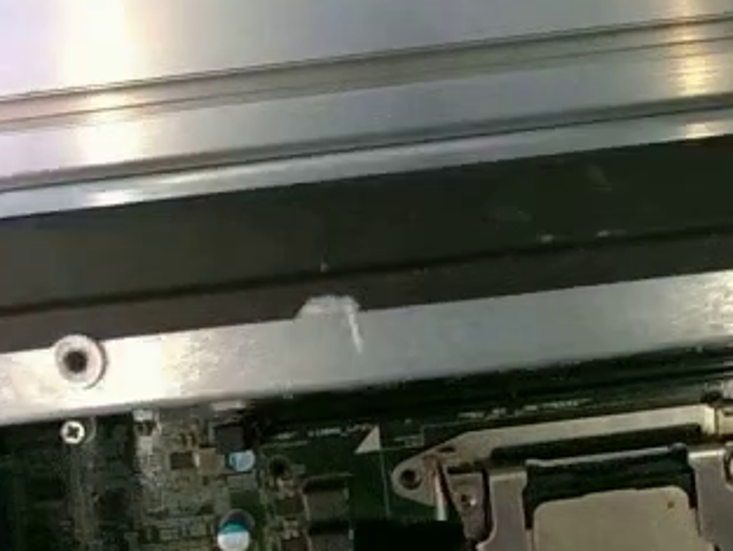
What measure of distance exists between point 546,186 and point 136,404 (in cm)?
4.1

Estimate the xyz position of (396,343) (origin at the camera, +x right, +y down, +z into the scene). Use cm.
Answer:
(0.3, 0.6, 8.4)

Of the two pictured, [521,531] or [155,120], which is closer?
[521,531]

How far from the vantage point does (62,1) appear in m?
0.25

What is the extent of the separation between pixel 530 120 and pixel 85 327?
197 millimetres

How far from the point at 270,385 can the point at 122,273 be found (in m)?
0.02

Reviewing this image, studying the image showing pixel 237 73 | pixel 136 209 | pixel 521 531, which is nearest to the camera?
pixel 136 209

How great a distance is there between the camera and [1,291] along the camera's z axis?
81mm

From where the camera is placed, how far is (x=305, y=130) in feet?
0.85

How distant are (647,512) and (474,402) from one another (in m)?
0.05

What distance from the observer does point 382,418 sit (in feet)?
0.77

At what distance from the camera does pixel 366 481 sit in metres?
0.24

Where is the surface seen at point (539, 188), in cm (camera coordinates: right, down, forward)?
(1.5, -0.8, 8.1)

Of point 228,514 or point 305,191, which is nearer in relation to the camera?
point 305,191

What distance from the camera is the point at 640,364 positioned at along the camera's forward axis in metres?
0.23

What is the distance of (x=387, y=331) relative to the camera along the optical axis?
0.08 meters

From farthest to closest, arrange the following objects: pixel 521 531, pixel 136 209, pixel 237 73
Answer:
pixel 237 73 > pixel 521 531 > pixel 136 209

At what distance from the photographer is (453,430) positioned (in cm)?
23.6

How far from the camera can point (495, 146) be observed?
10.27 inches

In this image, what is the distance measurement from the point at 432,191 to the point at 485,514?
16.7 centimetres

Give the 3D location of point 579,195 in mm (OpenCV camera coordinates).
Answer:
(19, -7, 81)

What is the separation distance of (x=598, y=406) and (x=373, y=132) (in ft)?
0.31

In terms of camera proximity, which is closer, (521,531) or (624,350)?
(624,350)
